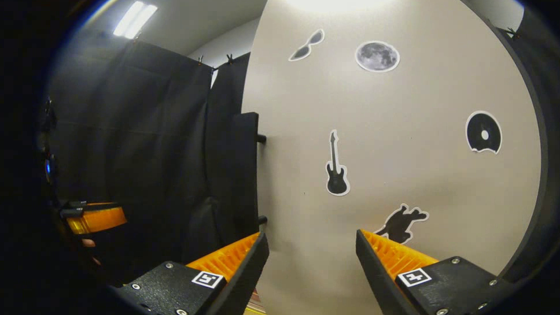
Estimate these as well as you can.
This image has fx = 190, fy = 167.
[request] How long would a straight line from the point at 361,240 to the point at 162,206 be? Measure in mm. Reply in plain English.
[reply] A string stretched from the point at 361,240 to the point at 162,206 would measure 772 mm.
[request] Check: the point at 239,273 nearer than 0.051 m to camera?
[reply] nope
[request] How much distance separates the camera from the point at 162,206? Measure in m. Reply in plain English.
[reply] The depth of the point at 162,206 is 0.634 m.
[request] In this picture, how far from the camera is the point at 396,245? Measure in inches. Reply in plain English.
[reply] From the viewpoint of this photo, the point at 396,245 is 3.6 in away.
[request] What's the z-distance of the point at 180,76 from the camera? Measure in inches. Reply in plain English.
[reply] The point at 180,76 lies at roughly 28.5 in from the camera.
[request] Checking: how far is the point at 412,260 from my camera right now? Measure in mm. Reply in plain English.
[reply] The point at 412,260 has a depth from the camera of 72 mm.
